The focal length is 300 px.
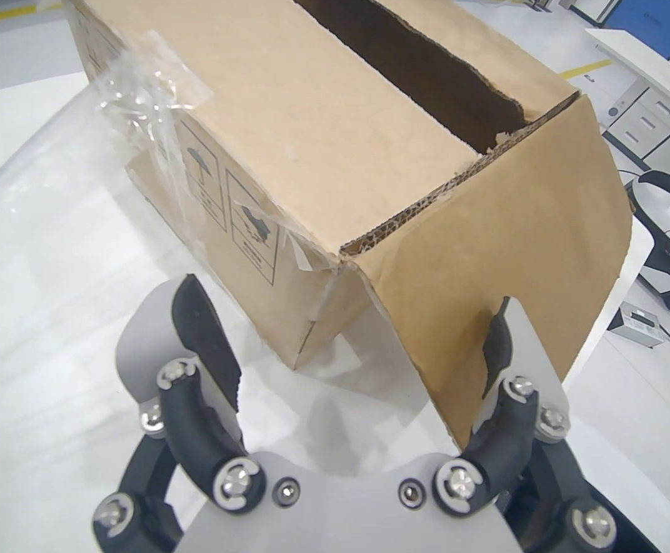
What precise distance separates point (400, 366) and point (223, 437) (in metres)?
0.206

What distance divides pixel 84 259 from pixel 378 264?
0.256m

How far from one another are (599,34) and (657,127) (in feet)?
4.135

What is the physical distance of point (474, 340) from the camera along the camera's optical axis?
0.390 feet

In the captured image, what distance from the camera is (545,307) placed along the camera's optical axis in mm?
144

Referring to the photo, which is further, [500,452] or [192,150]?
[192,150]

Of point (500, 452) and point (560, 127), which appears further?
point (560, 127)

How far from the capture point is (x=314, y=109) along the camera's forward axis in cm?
12.9

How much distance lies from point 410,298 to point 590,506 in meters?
0.069

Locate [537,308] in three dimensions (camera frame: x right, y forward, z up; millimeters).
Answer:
(99, 140, -16)

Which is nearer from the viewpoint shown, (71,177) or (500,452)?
(500,452)

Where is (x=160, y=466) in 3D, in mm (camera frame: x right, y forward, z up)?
(-46, 76, -50)

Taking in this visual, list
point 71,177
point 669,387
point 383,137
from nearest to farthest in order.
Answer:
1. point 383,137
2. point 71,177
3. point 669,387

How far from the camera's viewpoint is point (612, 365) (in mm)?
1025

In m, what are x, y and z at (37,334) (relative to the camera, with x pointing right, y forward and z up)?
(-0.210, 0.205, -0.041)

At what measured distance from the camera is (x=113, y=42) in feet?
0.433

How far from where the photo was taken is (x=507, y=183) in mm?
132

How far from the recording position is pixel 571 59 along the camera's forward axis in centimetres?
287.0

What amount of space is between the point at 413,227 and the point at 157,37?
5.55 inches

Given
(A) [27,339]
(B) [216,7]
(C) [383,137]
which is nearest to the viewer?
(C) [383,137]

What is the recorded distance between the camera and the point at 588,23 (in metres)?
3.646

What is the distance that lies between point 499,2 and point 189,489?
4.776m

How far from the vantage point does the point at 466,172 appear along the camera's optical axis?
0.126 meters
